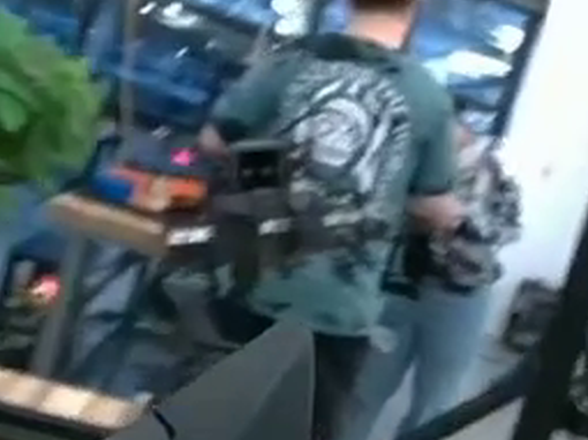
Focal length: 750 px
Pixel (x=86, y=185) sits 2.44m from the camera.
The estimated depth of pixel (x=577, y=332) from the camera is 0.79m.
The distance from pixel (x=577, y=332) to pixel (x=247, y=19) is 3.79m.
